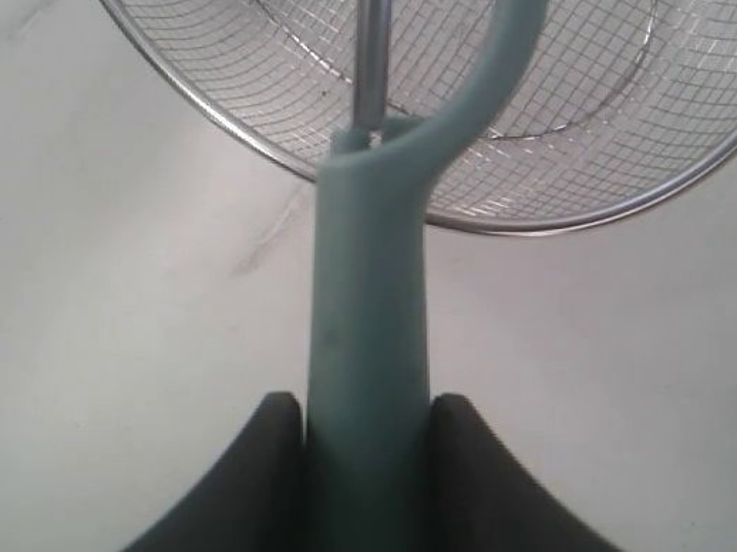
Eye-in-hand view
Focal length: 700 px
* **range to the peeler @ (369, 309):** 11 cm.
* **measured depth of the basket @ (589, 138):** 29 cm.
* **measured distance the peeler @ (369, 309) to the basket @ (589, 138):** 21 cm.
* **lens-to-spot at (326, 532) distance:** 10 cm.
